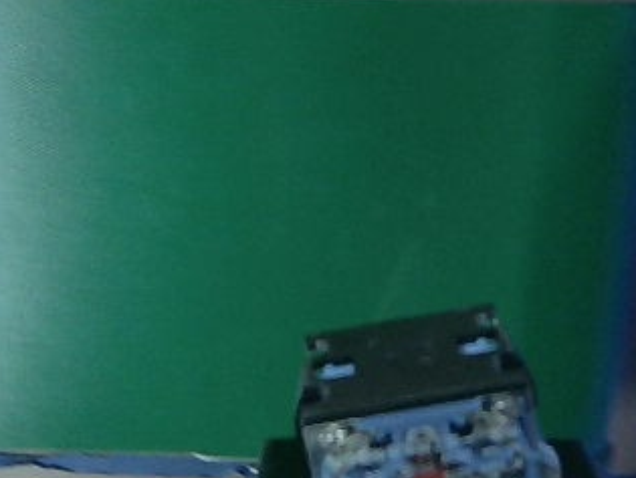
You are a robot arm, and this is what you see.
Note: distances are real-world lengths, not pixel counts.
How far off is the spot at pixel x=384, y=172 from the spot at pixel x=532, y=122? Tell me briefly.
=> Just about 46 millimetres.
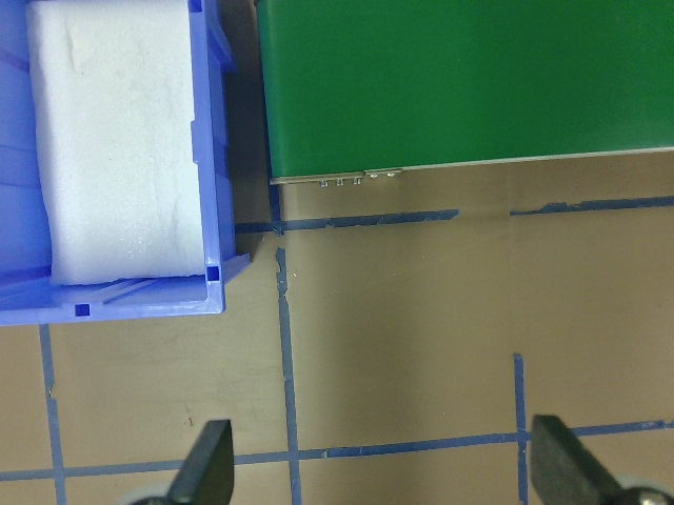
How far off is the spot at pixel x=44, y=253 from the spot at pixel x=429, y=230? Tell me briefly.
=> Just about 366 millimetres.
